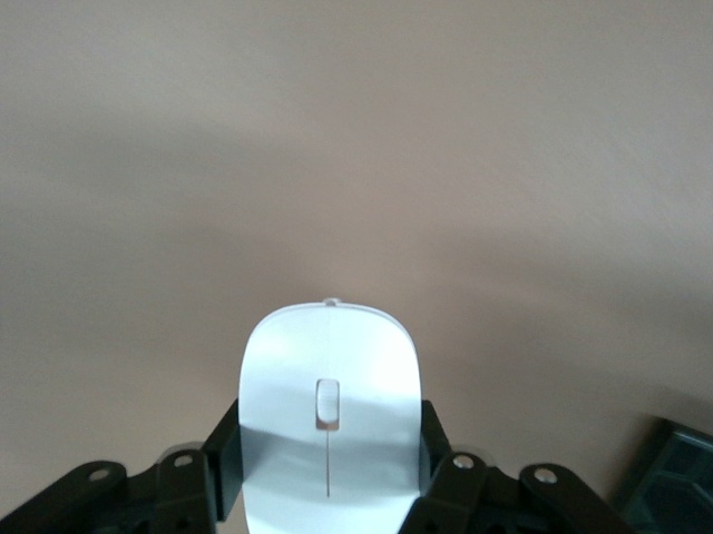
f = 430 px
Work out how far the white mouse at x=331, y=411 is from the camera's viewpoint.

126 mm

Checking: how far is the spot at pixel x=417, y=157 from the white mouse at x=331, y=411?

159 mm

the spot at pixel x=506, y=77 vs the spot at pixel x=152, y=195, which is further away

the spot at pixel x=152, y=195

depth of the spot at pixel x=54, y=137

259 mm

